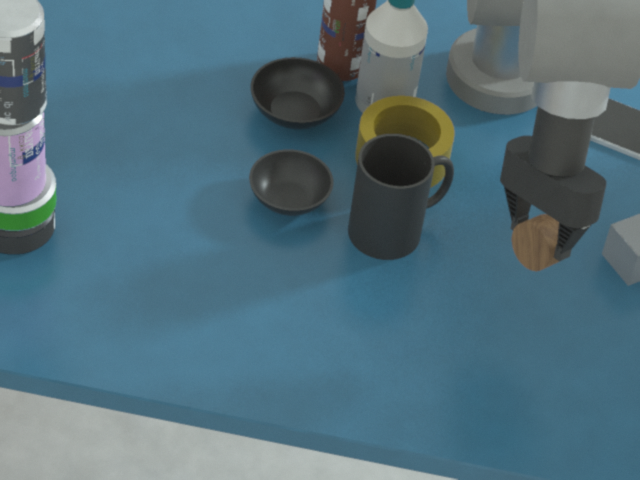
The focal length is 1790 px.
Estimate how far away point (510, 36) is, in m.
2.037
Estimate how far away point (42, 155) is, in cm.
181.3
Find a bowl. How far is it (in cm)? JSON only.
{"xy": [291, 182], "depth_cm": 198.6}
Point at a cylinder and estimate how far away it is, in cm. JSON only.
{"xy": [536, 242], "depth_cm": 178.0}
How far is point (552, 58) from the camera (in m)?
1.627
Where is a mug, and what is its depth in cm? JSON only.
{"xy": [390, 208], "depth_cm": 186.7}
